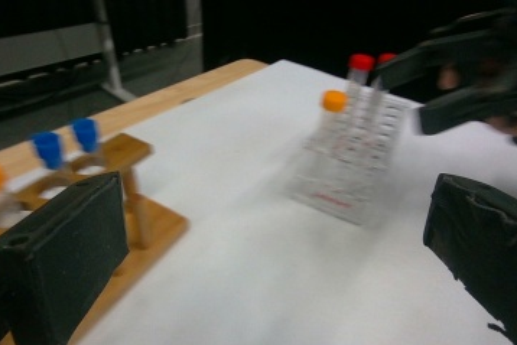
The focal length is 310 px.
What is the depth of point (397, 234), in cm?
31.1
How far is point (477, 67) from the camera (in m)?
0.255
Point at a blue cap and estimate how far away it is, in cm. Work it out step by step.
Pixel: (46, 140)
Edge pixels: (44, 133), (56, 168)
Size in pixels = √((56 − 44)² + (168 − 133)²) = 37 px
Real size ≈ 2.3 cm
Distance = focal length × real size ÷ size in pixels = 310 × 2.3 ÷ 37 = 19.3 cm
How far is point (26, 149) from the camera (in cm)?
41.3
